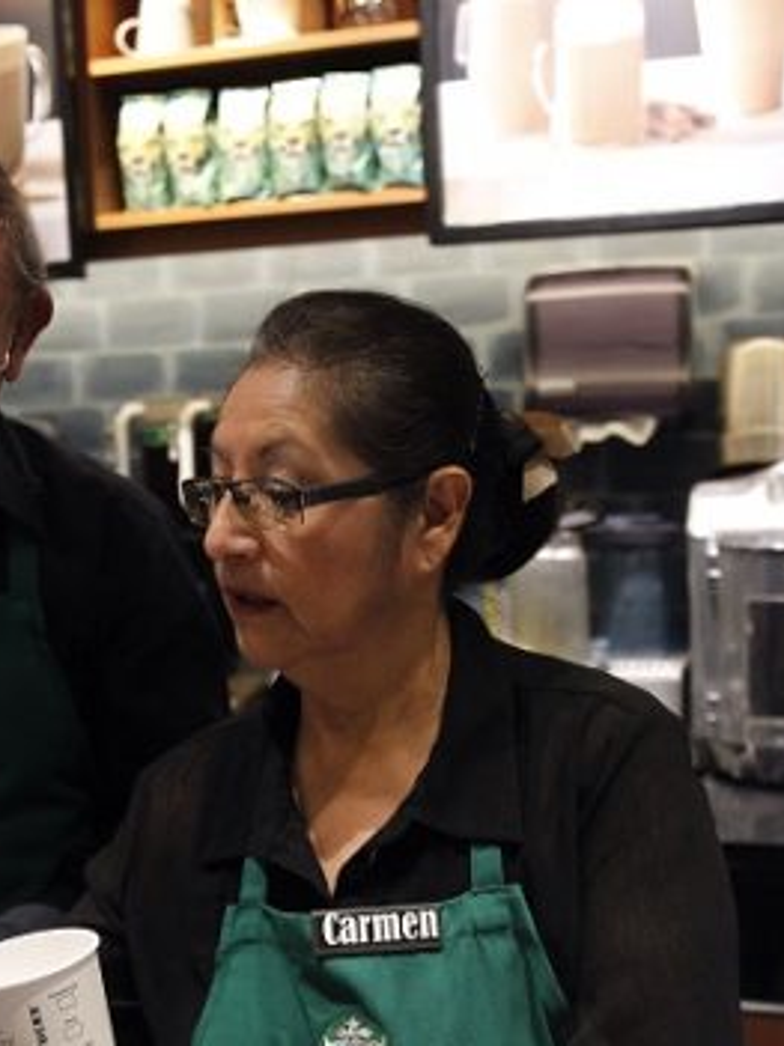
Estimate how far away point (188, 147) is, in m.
3.193
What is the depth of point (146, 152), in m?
3.225
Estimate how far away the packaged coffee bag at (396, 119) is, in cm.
305.6
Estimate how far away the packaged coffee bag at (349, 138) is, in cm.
309.6
